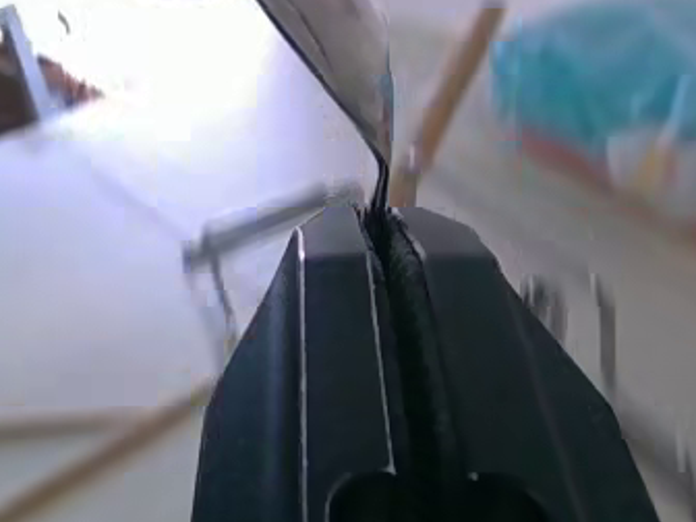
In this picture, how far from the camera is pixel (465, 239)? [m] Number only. 0.083
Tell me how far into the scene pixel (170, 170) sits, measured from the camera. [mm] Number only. 713
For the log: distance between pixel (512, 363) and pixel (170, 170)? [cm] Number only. 67.2
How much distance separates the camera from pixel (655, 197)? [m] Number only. 0.514
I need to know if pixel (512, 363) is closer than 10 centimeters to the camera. yes
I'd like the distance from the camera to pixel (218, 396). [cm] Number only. 7.0
